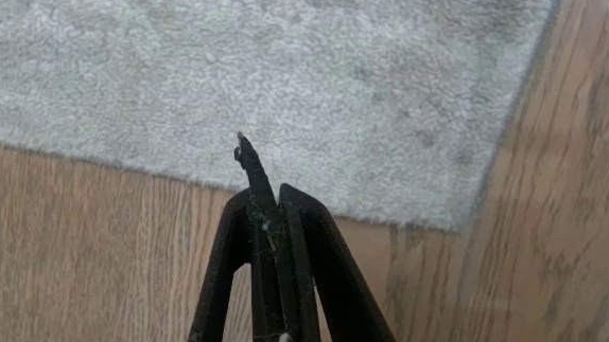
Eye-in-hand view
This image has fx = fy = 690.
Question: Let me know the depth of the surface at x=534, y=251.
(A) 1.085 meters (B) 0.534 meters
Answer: (B) 0.534 meters

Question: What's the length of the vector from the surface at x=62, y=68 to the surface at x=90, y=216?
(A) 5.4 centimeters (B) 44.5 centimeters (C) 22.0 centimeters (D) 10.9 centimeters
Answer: (D) 10.9 centimeters

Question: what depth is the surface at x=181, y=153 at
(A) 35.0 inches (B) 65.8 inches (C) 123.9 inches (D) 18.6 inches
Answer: (D) 18.6 inches

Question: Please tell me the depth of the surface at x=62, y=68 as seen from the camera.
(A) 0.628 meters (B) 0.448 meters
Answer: (B) 0.448 meters

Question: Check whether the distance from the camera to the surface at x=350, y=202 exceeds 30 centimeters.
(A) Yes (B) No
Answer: (A) Yes

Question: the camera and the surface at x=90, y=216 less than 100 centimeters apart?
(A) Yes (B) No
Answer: (A) Yes

